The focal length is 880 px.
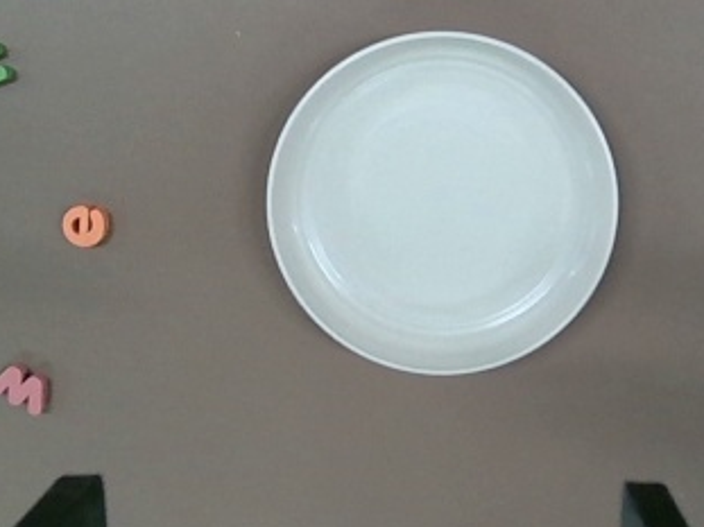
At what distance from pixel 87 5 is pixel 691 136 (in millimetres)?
359

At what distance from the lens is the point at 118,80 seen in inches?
20.55

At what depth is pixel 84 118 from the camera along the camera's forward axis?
53.1 centimetres

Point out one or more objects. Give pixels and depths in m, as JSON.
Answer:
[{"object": "beige plate", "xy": [444, 202], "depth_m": 0.511}]

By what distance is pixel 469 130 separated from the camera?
49.7 centimetres

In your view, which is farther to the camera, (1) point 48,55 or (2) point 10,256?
(2) point 10,256

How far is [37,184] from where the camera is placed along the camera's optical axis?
21.47 inches

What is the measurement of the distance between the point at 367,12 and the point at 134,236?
196mm

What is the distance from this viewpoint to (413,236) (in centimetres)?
51.9

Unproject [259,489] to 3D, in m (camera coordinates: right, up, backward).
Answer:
(-0.058, -0.143, -0.580)

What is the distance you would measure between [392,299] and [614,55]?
0.193m

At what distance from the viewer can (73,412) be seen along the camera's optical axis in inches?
22.94

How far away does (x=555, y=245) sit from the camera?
505 millimetres

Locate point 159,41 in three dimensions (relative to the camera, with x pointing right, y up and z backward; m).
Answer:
(-0.112, 0.130, -0.513)

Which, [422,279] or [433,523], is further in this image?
[433,523]

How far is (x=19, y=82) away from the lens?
53.0cm

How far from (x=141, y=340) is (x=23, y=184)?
4.68 inches

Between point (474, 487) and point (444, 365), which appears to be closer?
point (444, 365)
